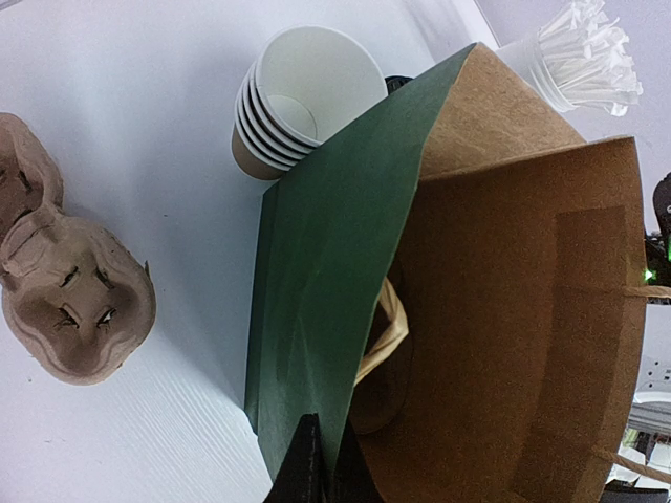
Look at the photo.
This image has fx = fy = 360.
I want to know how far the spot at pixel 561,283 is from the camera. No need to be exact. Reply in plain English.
The spot at pixel 561,283 lies at roughly 16 cm from the camera.
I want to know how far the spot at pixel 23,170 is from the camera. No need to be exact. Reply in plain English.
The spot at pixel 23,170 lies at roughly 20 cm from the camera.
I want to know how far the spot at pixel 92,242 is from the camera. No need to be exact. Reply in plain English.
The spot at pixel 92,242 lies at roughly 21 cm from the camera.
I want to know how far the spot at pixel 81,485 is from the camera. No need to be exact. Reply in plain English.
The spot at pixel 81,485 lies at roughly 23 cm from the camera.
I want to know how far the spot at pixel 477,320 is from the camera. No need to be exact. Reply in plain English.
The spot at pixel 477,320 lies at roughly 21 cm from the camera.
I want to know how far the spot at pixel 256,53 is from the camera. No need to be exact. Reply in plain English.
The spot at pixel 256,53 lies at roughly 33 cm from the camera.
